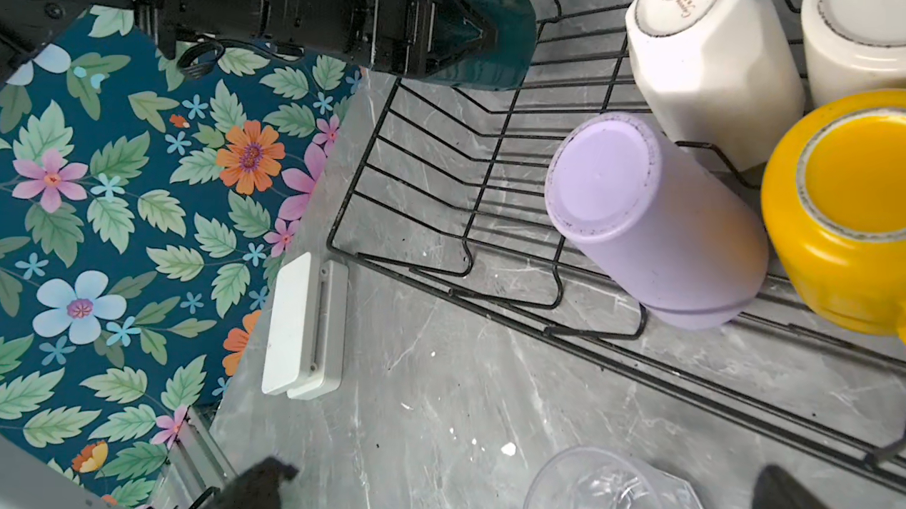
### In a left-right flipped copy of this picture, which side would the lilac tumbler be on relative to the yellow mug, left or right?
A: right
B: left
A

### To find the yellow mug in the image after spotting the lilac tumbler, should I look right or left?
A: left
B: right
B

